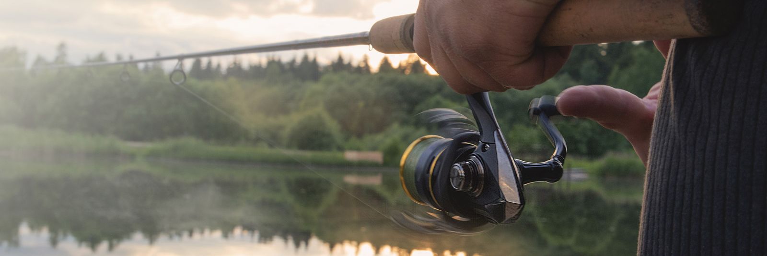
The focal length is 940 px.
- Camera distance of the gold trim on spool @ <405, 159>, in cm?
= 64.3
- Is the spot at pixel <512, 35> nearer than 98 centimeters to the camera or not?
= yep
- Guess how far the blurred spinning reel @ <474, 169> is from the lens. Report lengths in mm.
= 546
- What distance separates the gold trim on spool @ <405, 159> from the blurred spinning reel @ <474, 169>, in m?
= 0.105
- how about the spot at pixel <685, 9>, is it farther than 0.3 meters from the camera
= yep
